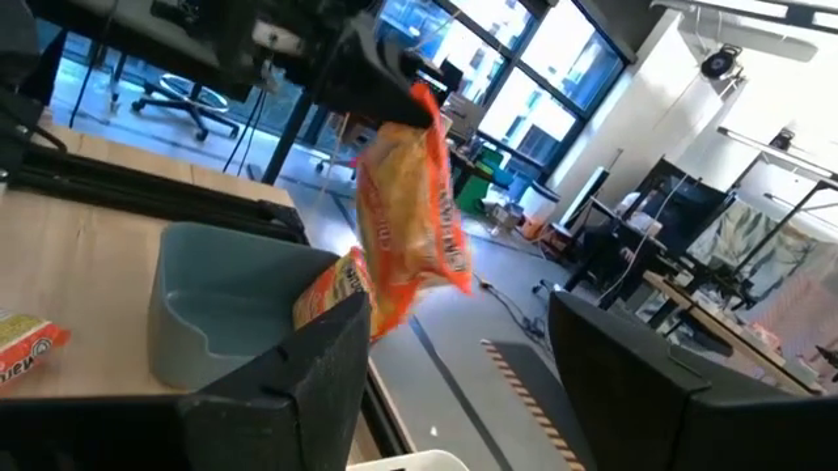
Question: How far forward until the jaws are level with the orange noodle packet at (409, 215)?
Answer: Something like 16.5 cm.

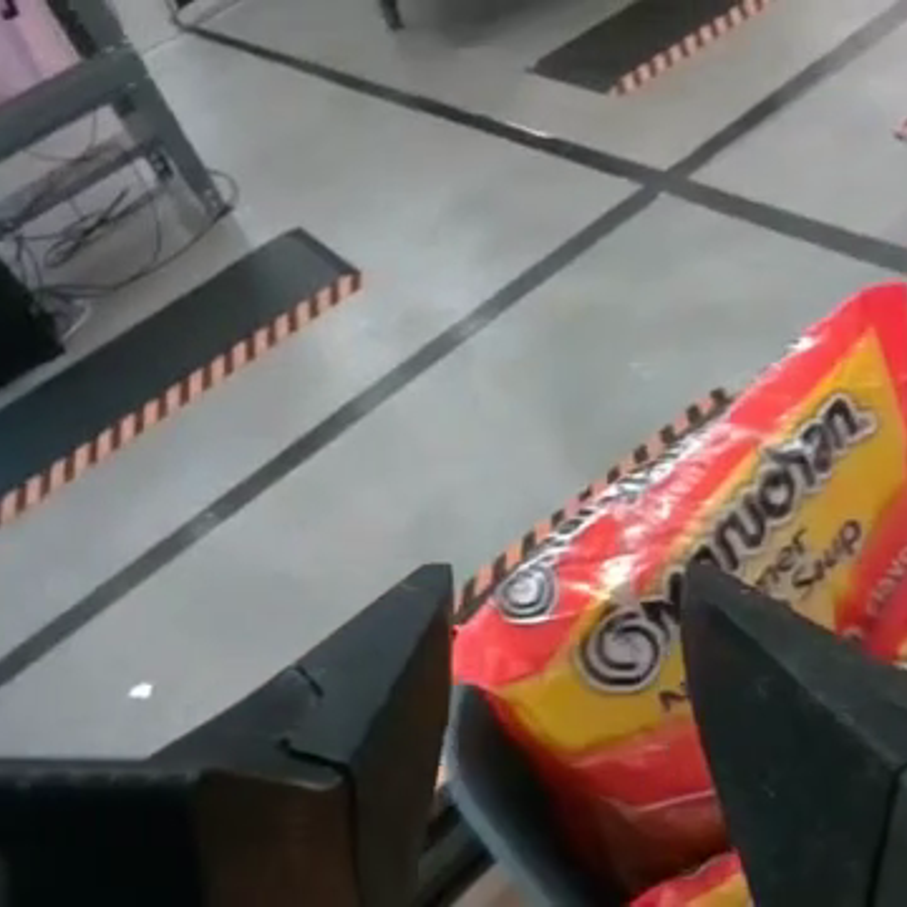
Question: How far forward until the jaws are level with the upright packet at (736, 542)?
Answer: Something like 5.5 cm.

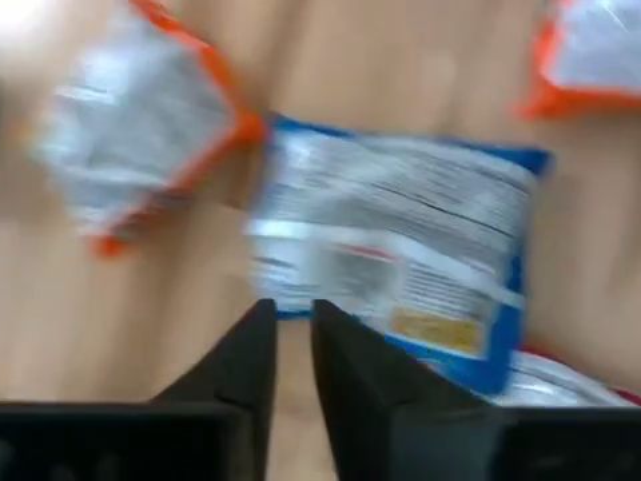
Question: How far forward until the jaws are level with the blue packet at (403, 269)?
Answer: Something like 8.9 cm.

